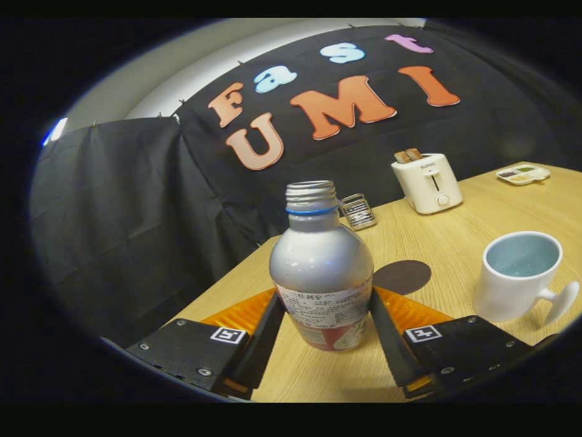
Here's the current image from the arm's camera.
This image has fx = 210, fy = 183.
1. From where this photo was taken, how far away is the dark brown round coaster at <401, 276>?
Maybe 26.5 centimeters.
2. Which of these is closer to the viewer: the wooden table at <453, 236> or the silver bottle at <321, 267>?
That would be the silver bottle.
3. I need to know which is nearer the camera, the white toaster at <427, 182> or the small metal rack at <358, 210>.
The white toaster is in front.
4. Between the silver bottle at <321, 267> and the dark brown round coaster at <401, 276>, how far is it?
Around 21.3 centimeters, point to point.
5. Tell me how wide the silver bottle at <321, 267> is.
That'd be about 5.8 centimeters.
